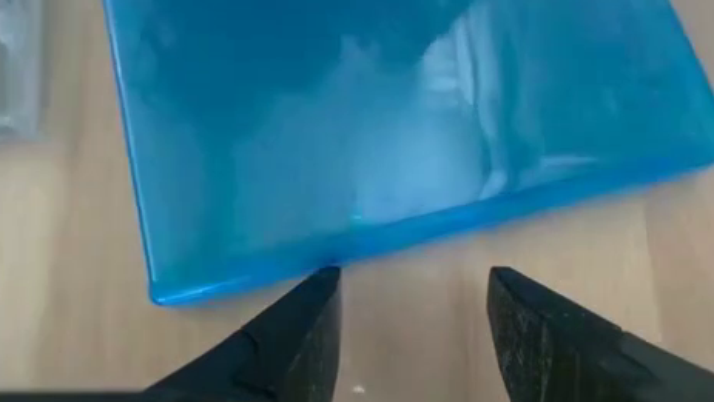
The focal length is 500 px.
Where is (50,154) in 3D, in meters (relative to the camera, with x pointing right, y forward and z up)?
(-0.075, 0.125, 0.011)

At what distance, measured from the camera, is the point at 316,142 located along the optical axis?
11.9cm

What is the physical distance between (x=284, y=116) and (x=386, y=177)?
0.029 metres

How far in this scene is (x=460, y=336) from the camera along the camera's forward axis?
115mm

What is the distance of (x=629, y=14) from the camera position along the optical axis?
126 millimetres

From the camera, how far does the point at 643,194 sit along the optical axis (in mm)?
121

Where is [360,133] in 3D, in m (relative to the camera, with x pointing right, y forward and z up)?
(0.001, 0.120, 0.016)

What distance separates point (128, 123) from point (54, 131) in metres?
0.021

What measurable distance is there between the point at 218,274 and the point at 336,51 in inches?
2.41

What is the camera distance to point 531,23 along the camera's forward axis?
126 millimetres

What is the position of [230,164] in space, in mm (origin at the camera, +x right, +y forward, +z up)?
(-29, 118, 9)

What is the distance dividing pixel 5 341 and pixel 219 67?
3.12 inches

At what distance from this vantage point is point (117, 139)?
12.6cm

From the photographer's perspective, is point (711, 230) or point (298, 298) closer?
point (298, 298)

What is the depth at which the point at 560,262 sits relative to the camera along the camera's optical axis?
0.389ft

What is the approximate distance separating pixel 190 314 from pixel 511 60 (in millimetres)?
98

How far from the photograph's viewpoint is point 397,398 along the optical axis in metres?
0.111

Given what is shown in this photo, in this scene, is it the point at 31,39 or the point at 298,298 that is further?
the point at 31,39

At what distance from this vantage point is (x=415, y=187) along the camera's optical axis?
115mm

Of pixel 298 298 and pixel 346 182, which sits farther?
pixel 346 182

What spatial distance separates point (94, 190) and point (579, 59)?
123 millimetres
